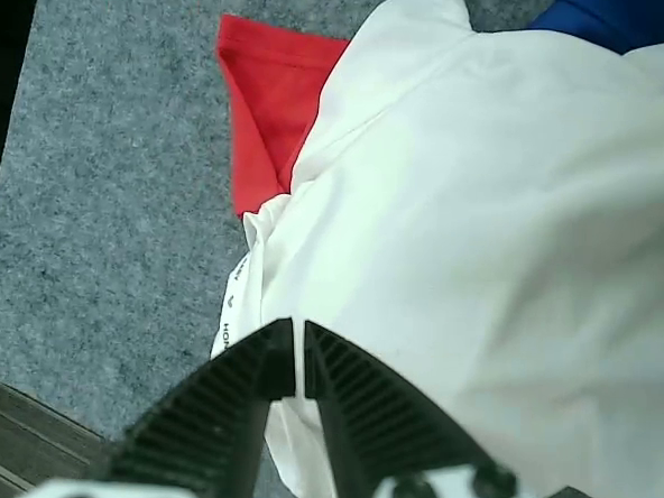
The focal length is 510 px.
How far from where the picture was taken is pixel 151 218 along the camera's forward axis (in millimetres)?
293

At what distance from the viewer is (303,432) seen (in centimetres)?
19.0

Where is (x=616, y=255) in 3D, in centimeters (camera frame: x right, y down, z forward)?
(9.0, 0.2, 16.2)

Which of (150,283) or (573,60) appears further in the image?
(150,283)

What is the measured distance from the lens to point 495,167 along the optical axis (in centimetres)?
17.0

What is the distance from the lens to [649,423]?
0.176m

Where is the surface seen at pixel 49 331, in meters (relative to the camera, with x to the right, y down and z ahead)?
(-0.178, 0.052, 0.318)

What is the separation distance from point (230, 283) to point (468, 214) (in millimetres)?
106

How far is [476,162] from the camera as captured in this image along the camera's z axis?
0.173 m

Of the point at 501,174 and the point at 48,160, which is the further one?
the point at 48,160

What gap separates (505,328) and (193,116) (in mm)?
204

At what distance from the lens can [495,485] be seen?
7.6cm

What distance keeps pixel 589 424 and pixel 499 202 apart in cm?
7.9

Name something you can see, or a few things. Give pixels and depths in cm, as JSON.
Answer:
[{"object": "red shirt", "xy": [268, 101], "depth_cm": 25.9}]

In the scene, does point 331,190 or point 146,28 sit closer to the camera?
point 331,190

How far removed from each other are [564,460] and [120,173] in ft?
0.863

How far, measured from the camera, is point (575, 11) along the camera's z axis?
0.206 m

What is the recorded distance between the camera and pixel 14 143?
12.25 inches
